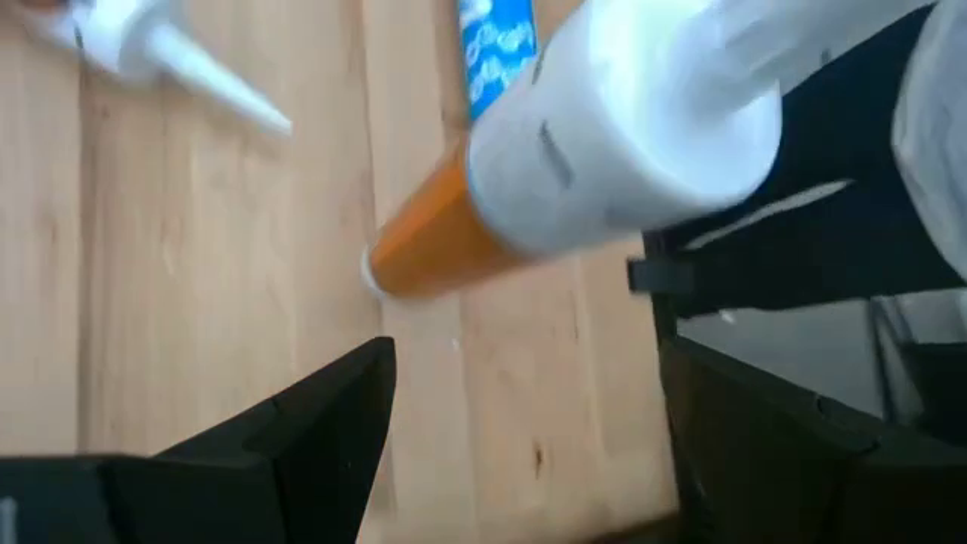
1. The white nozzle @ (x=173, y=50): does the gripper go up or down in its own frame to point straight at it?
up
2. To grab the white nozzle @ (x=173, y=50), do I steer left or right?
left
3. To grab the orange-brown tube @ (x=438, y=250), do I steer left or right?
left
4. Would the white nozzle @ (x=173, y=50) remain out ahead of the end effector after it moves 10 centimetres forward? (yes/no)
yes
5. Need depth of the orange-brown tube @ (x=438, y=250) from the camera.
16.8 centimetres
